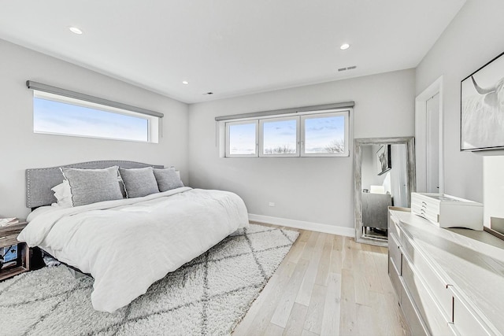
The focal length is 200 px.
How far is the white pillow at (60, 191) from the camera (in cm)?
242.8
